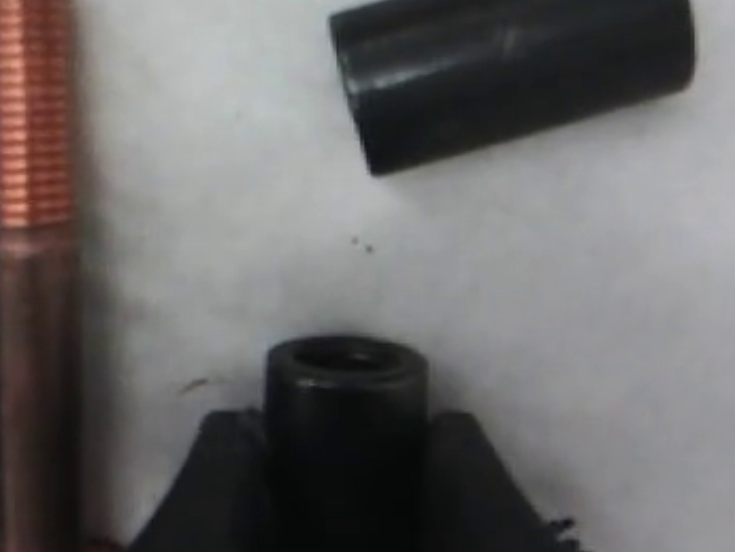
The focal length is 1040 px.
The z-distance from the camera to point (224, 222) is 5 in.
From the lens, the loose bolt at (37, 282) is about 4 in away.
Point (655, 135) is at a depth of 5 in.
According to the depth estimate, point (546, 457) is 5 in from the camera.
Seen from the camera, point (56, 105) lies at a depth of 4 in.
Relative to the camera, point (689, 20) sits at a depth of 4 in.
